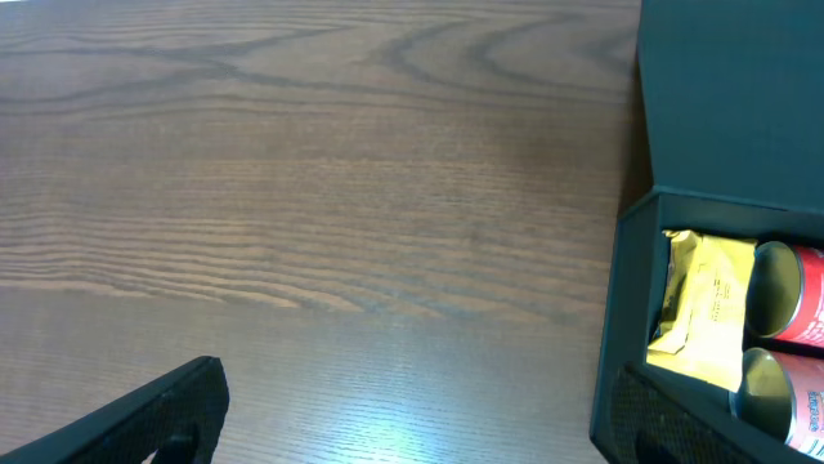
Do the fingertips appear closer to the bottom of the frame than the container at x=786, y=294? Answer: Yep.
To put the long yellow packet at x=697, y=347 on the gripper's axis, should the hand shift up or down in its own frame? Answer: Move down.
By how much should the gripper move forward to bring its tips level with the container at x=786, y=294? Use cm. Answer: Looks like 15.6 centimetres.
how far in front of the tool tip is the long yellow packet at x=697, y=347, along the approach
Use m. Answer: 0.161 metres or so.
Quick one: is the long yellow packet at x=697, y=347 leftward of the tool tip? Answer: nope
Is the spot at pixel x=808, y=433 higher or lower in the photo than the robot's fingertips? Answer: The spot at pixel x=808, y=433 is lower in the photo.
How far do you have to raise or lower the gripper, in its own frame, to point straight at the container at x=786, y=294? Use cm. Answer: Shift 8.4 centimetres down.
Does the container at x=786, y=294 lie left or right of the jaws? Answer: Looks like right.
